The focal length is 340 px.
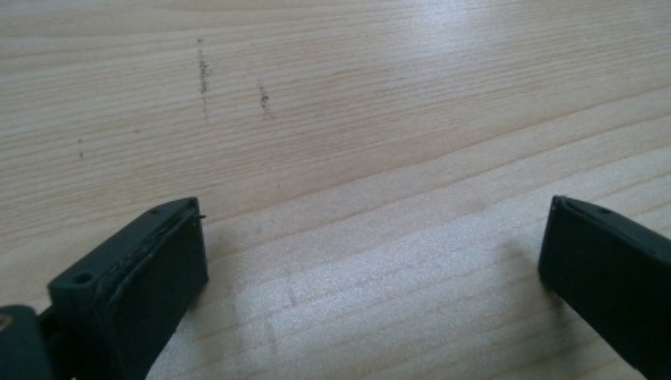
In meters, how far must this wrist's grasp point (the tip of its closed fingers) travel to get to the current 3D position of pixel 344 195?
0.010

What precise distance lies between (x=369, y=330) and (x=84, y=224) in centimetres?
9.3

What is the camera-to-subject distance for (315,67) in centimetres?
13.3

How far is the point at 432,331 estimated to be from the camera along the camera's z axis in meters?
0.090

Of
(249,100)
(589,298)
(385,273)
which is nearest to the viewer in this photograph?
(589,298)

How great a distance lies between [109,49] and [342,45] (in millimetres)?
96

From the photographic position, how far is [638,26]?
13.9 cm

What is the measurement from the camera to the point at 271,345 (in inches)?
3.55

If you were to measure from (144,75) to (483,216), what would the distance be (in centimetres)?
13.4

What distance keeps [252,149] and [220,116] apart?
0.019 m

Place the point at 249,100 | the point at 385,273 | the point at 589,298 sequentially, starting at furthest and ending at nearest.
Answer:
the point at 249,100
the point at 385,273
the point at 589,298

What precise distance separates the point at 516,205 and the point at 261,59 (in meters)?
0.106

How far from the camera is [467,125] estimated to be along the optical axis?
0.119 meters

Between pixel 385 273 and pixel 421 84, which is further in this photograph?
pixel 421 84

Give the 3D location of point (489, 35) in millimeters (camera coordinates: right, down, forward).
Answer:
(62, -63, 138)

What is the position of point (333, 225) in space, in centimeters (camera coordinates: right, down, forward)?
(-0.1, 1.1, 10.4)

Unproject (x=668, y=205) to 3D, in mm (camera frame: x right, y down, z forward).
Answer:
(102, 4, 104)

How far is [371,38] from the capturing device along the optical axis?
0.456ft

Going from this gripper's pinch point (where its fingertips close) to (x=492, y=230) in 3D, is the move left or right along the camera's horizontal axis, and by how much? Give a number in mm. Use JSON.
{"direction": "right", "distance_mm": 37}

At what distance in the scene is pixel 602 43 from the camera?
0.135 m

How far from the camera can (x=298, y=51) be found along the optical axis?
137 mm

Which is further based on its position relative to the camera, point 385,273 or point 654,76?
point 654,76

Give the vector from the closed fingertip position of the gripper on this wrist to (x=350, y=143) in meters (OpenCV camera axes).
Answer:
(-0.005, -0.023, 0.003)

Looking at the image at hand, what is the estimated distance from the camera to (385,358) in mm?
88

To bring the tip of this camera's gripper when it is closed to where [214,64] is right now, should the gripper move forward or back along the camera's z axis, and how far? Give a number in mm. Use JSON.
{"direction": "forward", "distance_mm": 22}

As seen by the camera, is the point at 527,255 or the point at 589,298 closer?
the point at 589,298
